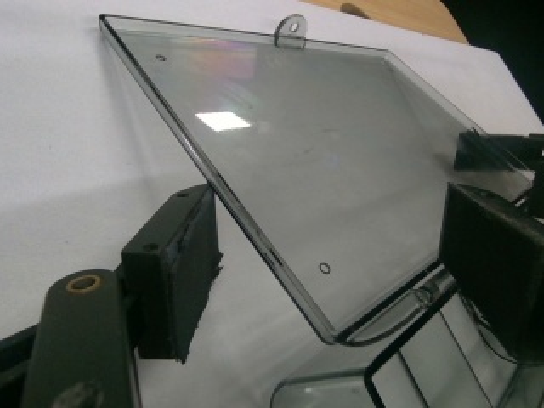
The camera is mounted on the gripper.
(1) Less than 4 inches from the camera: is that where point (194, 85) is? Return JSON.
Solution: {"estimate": false}
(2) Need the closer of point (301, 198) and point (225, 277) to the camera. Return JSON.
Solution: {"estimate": "point (225, 277)"}
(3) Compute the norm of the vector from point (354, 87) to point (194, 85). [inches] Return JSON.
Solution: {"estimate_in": 4.2}
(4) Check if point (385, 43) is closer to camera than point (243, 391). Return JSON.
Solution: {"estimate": false}
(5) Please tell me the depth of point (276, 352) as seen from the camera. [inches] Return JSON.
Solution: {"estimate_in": 4.4}
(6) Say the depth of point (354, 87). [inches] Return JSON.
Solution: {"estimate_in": 8.2}
